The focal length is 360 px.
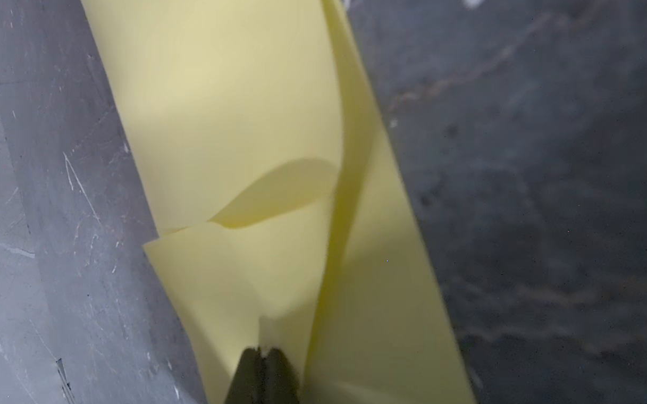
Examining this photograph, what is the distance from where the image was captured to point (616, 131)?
0.141 feet

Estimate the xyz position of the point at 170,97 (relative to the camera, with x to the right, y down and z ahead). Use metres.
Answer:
(-0.045, -0.028, 0.096)

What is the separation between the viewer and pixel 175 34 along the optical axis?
85 mm

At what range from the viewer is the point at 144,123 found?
0.113 metres

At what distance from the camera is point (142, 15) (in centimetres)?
9.3

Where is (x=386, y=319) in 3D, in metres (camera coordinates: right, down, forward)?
(0.011, 0.020, 0.070)

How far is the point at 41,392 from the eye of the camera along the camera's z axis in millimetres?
562

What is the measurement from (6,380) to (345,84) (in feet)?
2.437

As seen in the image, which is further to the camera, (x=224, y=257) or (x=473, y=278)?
(x=224, y=257)

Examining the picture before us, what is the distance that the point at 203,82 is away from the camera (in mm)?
84

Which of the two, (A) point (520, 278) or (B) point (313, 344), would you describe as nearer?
(A) point (520, 278)

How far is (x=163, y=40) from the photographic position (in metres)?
0.090

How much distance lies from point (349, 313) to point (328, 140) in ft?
0.107

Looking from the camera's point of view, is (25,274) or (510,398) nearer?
(510,398)

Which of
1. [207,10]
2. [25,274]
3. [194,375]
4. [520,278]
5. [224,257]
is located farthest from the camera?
[25,274]

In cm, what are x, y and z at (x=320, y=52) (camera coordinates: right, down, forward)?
(-0.1, -2.5, 6.2)

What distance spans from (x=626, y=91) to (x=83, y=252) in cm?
28.0

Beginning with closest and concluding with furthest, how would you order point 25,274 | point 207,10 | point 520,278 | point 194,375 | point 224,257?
point 520,278 → point 207,10 → point 224,257 → point 194,375 → point 25,274

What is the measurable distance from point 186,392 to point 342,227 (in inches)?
4.95

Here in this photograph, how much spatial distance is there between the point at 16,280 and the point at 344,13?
69.1 centimetres

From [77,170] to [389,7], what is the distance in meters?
0.210

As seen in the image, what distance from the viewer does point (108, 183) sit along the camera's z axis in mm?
159

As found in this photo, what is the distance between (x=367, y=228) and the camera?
67mm
